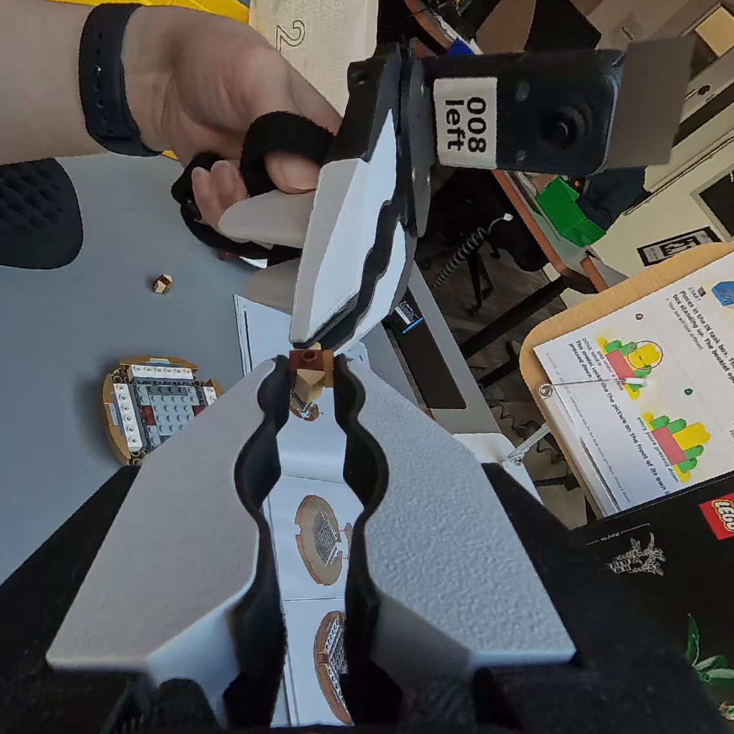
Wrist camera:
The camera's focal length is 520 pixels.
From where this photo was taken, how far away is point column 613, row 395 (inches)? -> About 21 in.
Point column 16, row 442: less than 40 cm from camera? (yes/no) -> Yes.
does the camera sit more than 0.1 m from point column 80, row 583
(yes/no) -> No.
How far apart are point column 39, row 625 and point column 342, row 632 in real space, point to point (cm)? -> About 36 cm.
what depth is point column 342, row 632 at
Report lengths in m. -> About 0.38 m.
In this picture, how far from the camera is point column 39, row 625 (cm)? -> About 6 cm.
